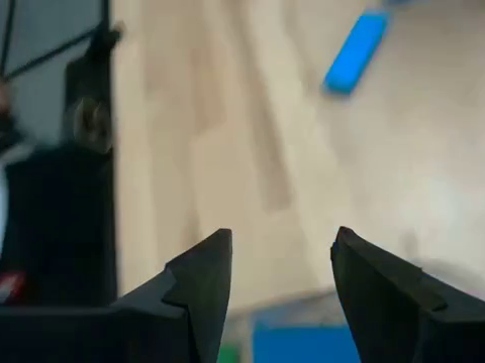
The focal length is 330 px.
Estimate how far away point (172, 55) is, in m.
0.387
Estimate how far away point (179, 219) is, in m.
0.315
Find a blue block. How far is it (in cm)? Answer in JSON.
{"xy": [364, 39], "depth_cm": 28.3}
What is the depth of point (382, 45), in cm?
29.1
